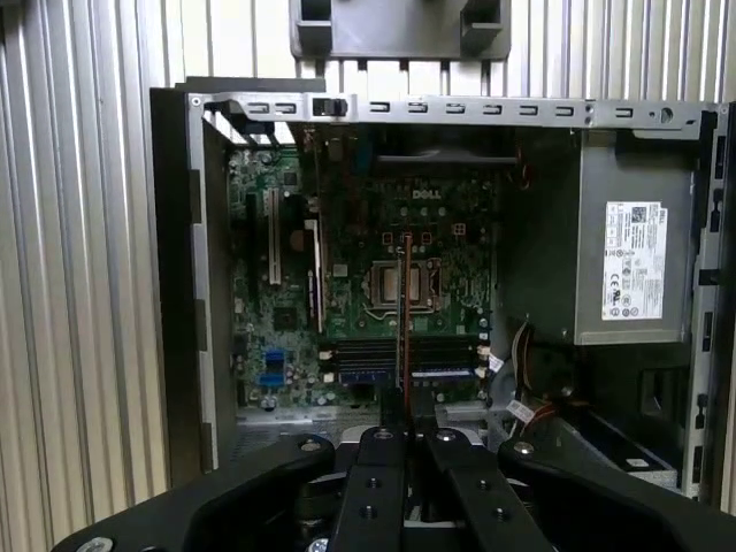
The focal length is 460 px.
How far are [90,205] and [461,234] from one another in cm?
34.5

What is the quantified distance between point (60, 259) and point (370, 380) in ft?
1.02

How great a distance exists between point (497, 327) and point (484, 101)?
0.819 ft

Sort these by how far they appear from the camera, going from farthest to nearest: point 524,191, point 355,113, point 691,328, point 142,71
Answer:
point 142,71
point 524,191
point 691,328
point 355,113

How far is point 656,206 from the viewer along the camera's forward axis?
29.4 centimetres

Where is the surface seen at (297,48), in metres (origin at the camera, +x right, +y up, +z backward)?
(-0.065, 0.212, -0.413)

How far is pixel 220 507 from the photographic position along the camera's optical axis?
9.1 centimetres

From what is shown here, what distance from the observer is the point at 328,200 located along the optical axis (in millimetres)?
420

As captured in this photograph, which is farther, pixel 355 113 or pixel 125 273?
pixel 125 273

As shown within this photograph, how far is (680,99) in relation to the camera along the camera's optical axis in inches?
17.46

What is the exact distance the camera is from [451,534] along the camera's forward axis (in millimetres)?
87

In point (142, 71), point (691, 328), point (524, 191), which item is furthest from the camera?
point (142, 71)

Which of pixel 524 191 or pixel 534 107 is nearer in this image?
pixel 534 107

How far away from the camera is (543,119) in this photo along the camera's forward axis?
268mm

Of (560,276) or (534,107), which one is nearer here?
(534,107)

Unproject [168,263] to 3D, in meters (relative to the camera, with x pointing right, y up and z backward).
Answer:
(-0.117, 0.010, -0.264)

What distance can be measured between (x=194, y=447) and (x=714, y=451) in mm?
341

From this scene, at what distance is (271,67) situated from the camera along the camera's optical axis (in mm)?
414

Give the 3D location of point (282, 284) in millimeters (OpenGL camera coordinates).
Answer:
(-80, -3, -423)

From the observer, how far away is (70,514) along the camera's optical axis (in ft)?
1.48

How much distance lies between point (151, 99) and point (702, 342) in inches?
14.69

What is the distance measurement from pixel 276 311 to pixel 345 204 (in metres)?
0.12

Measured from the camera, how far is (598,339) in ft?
0.99
